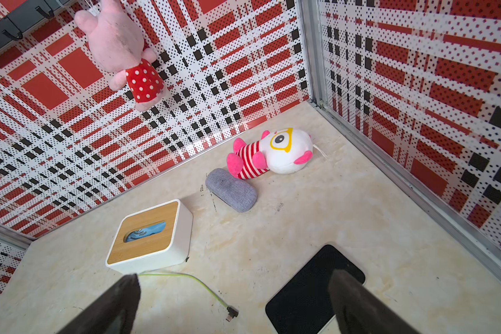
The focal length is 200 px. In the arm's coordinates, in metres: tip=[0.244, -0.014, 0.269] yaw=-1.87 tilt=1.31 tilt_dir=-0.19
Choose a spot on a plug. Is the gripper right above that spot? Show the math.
Plug: at (231, 313)
Spot straight below the gripper: below the image
Gap right in the image ~ -0.109 m
Gap up in the image ~ 0.063 m
Image right, in the arm's axes = (cos(yaw), sin(yaw)) = (cos(-1.87), sin(-1.87)) = (-0.295, -0.956)
Image up, in the arm's axes = (-sin(yaw), cos(yaw)) = (0.956, -0.295)
Move = gap right * image right + gap up * image up = -0.109 * (-0.295, -0.956) + 0.063 * (0.956, -0.295) = (0.092, 0.086) m
Goal = tip + move = (0.244, -0.014) + (0.092, 0.086) = (0.336, 0.072) m
Distance to move = sqrt(0.092**2 + 0.086**2) = 0.126 m
Lined up (within 0.02 m)? 0.126 >= 0.02, so no
